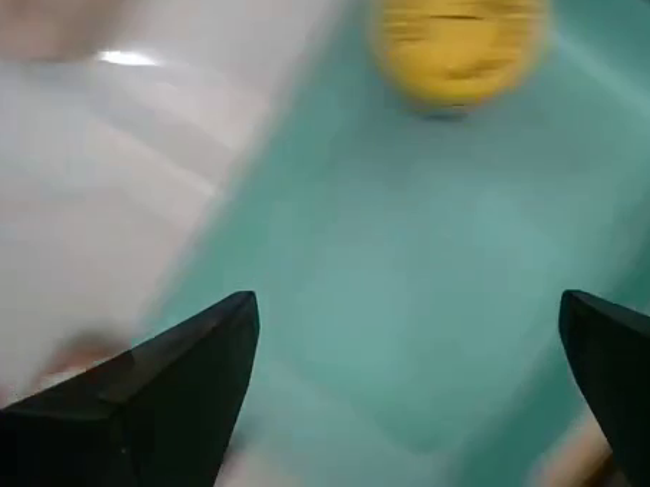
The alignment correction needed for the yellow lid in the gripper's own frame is 17 mm to the right and 66 mm up.
